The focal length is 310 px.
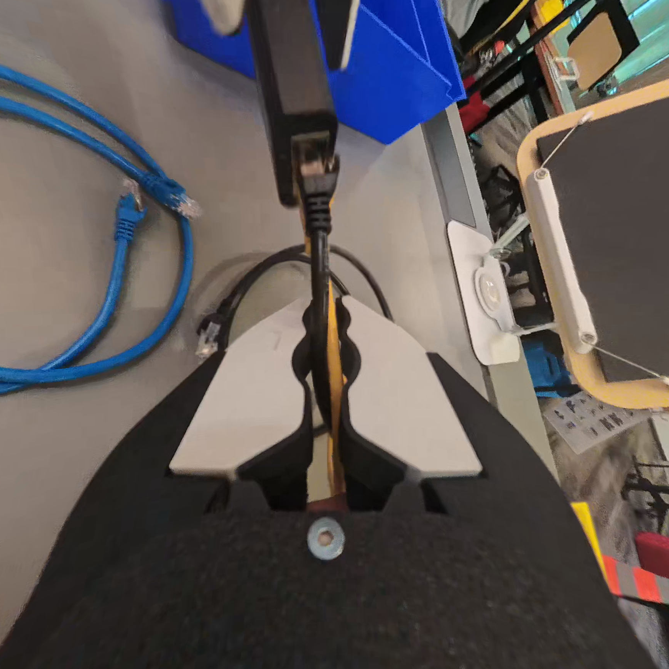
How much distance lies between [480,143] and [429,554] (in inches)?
136.93

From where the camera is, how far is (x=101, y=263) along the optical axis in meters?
0.172

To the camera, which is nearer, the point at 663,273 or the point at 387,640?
the point at 387,640

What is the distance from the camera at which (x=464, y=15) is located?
96.3cm

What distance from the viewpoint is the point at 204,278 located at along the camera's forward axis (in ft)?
0.689

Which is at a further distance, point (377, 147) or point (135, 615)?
point (377, 147)

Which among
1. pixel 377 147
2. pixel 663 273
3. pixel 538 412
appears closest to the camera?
pixel 663 273

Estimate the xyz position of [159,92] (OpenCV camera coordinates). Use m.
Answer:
(-0.127, -0.176, 0.215)

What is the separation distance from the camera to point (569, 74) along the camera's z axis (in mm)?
1991

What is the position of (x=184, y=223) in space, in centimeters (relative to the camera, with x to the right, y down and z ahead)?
(-10.0, -7.5, 20.2)

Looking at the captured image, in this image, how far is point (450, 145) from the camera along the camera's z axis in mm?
558

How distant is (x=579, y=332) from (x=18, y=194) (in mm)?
454

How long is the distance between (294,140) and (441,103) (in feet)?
1.123

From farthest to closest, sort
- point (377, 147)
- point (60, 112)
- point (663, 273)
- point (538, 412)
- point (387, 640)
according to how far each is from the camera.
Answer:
point (538, 412) > point (377, 147) > point (663, 273) > point (60, 112) > point (387, 640)

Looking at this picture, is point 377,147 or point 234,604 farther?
point 377,147

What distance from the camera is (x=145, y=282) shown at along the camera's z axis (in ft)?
0.609

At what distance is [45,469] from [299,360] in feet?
0.466

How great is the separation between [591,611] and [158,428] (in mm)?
84

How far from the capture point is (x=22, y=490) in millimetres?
137

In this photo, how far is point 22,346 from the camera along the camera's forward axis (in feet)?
0.476

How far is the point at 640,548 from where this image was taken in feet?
10.050

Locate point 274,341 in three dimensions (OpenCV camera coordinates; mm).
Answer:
(-19, 2, 99)

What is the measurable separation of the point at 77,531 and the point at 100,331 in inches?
5.70
